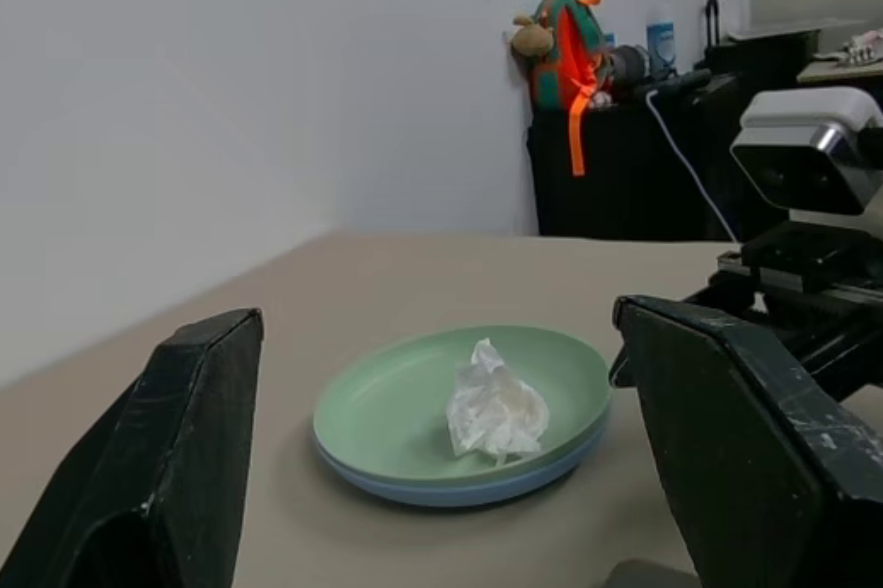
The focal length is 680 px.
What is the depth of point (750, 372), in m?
0.072
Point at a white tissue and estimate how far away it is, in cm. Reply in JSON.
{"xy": [496, 415], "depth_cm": 39.9}
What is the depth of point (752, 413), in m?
0.069
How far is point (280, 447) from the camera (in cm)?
44.2
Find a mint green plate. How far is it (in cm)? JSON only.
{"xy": [379, 420], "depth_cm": 44.2}
